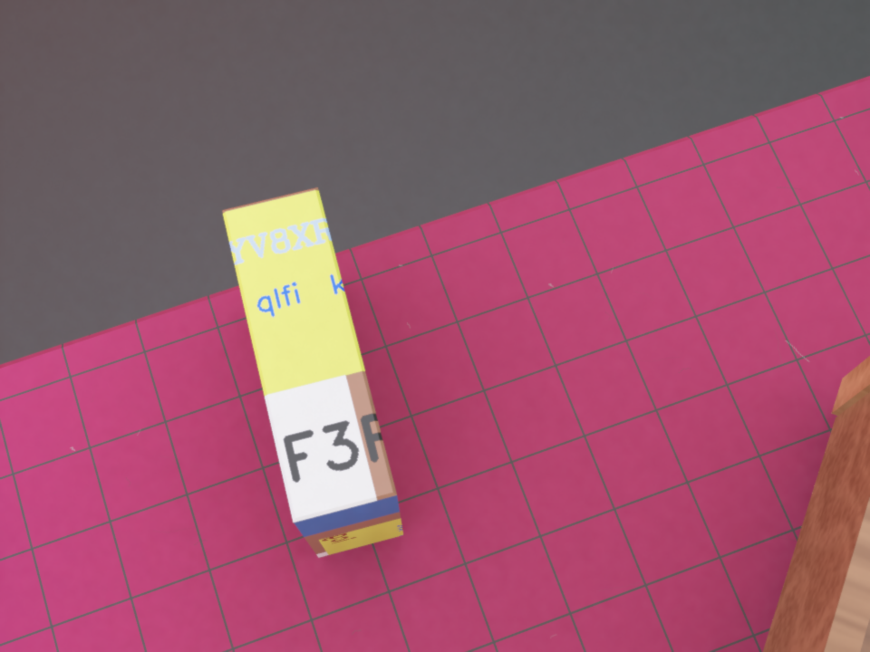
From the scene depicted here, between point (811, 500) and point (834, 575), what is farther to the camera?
point (811, 500)

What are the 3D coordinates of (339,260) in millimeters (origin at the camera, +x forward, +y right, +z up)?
(390, -32, 22)

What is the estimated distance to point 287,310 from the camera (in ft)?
1.020

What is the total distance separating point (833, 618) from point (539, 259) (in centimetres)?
15.3

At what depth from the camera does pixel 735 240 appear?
39.3 cm

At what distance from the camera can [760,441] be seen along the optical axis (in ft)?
1.219

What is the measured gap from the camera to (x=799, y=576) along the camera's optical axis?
1.086ft

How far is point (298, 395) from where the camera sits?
30.4 centimetres

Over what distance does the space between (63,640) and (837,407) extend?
0.791 ft

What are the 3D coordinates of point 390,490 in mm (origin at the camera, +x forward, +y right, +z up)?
(296, -11, -41)

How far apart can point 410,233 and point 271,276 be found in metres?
0.089

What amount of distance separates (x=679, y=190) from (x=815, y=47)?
1.198 metres

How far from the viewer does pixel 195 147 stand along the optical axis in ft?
4.732

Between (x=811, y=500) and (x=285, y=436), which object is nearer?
(x=285, y=436)

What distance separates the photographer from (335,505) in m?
0.295

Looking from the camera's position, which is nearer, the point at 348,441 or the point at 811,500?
the point at 348,441

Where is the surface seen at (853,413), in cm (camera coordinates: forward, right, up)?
(34.2, 12.1, -2.5)

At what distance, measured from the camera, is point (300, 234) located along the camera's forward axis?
1.042ft

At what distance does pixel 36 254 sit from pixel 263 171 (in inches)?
11.19

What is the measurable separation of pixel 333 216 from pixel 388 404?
1055mm

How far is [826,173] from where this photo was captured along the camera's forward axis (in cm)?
40.1
